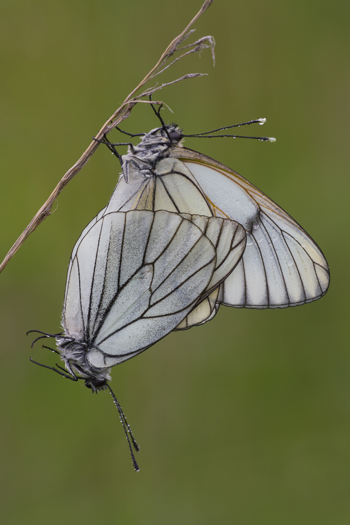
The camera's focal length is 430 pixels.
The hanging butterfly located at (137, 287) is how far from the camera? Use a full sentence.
The estimated depth of the hanging butterfly located at (137, 287) from the camera is 6.9 cm.
